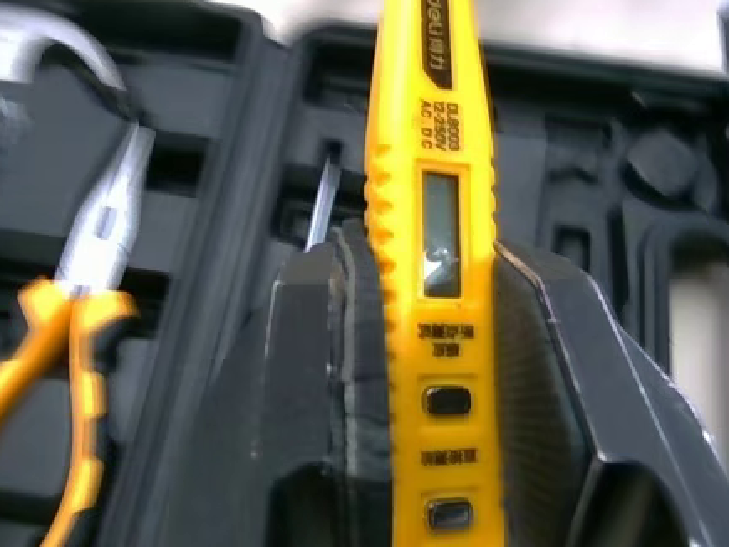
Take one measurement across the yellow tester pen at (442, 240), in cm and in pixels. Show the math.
Actual size ≈ 1.7 cm
Edge pixels: (370, 243), (493, 239)
Size in pixels = √((493 - 370)² + (243 - 239)²) = 123 px
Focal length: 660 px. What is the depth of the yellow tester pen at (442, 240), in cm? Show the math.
Depth = focal length × actual size / size in pixels = 660 × 1.7 / 123 = 9.1 cm
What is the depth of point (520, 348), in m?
0.076
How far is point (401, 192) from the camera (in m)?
0.091
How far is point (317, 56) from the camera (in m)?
0.250
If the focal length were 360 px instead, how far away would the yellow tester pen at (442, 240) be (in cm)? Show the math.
Depth = focal length × actual size / size in pixels = 360 × 1.7 / 123 = 5.0 cm
